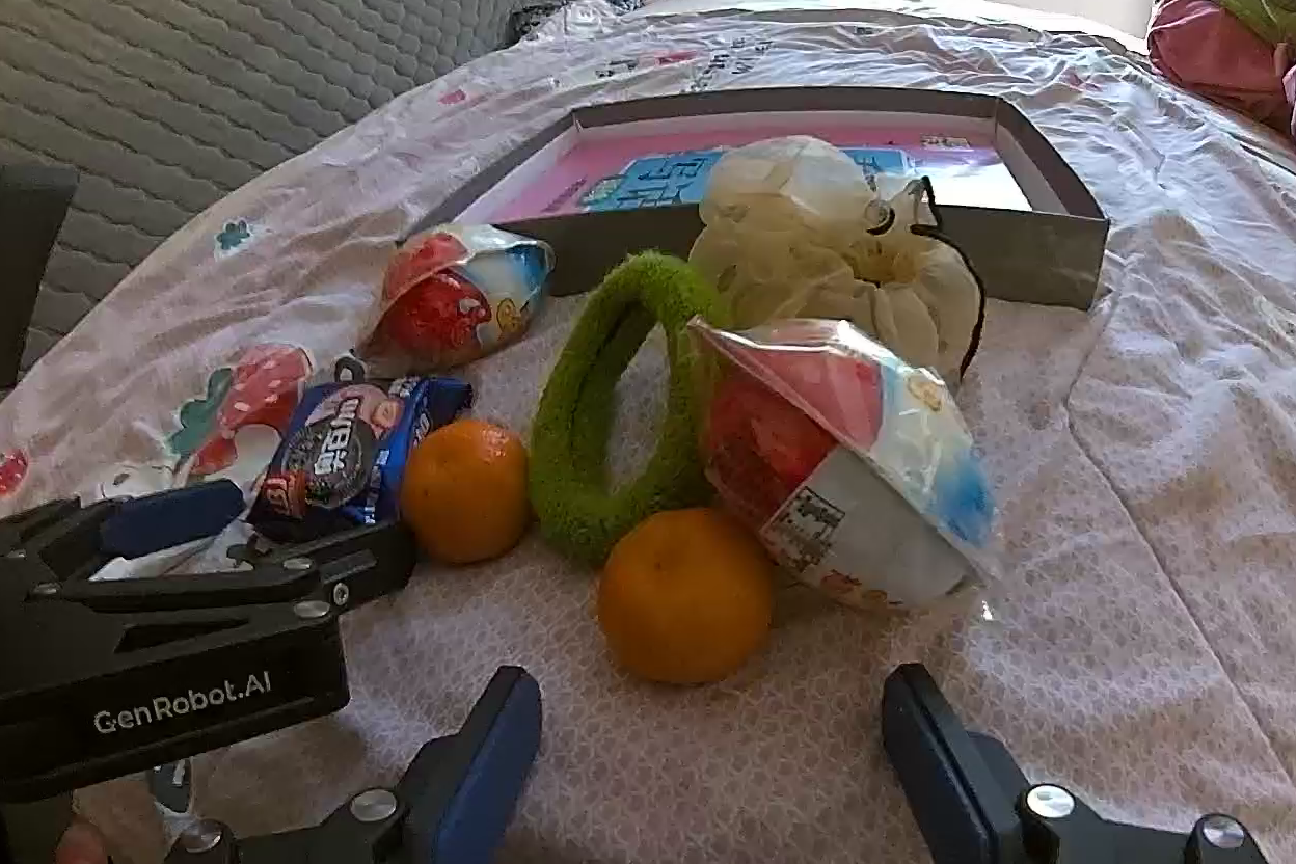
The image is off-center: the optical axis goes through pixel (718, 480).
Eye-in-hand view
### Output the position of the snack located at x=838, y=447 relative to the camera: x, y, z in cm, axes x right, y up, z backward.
(2.1, 1.1, -10.7)

